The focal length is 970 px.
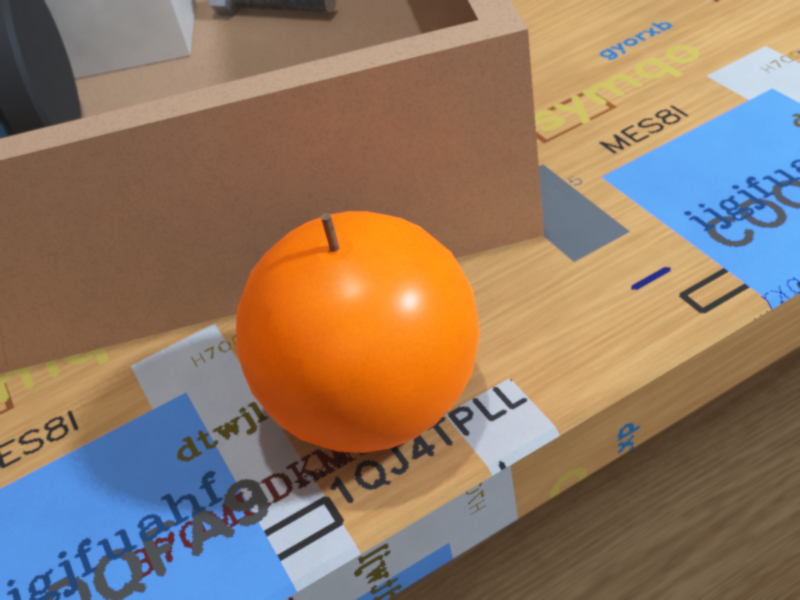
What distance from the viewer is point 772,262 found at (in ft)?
0.96

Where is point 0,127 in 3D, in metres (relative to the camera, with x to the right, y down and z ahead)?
(-0.143, -0.062, 0.349)

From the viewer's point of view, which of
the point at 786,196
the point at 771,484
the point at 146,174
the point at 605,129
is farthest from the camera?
the point at 771,484

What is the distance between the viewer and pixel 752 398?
3.384ft

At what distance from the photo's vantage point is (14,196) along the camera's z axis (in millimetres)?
269

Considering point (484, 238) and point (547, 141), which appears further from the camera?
point (547, 141)

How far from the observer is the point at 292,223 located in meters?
0.29

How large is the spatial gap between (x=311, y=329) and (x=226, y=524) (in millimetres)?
65

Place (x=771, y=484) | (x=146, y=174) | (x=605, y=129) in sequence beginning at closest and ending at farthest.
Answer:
(x=146, y=174), (x=605, y=129), (x=771, y=484)

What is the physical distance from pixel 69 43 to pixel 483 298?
23.7cm

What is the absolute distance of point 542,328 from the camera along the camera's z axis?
0.29 m

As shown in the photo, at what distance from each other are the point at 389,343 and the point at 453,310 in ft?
0.07

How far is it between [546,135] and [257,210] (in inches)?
4.77

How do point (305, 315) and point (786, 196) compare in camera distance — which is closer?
point (305, 315)

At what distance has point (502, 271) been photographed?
12.12 inches

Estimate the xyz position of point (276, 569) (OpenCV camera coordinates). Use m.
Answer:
(-0.031, 0.068, 0.245)

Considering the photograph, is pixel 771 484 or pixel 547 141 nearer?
pixel 547 141

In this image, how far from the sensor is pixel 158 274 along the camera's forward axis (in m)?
0.30

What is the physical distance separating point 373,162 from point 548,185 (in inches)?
3.03

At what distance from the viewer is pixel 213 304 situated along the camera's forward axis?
31.0cm

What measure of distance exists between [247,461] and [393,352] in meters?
0.07

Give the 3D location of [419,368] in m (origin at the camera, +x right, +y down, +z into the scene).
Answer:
(0.005, 0.016, 0.232)

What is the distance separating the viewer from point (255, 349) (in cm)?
23.8
